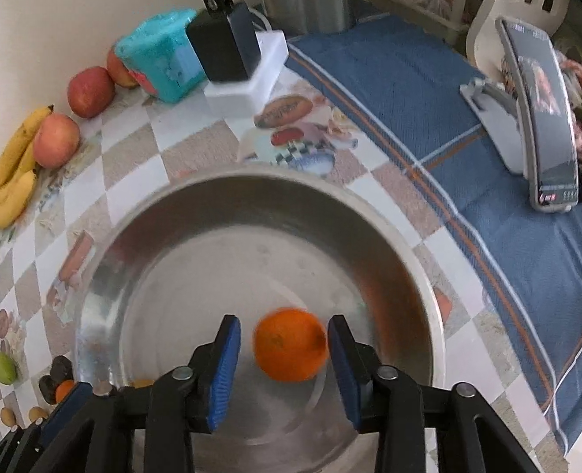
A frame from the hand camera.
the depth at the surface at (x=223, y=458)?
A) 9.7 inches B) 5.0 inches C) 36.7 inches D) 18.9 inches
B
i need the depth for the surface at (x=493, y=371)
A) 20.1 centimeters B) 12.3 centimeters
B
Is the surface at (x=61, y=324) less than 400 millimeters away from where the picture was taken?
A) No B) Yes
B
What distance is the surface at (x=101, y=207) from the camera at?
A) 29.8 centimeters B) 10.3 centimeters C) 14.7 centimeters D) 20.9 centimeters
D
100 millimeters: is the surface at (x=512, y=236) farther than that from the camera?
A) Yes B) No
A
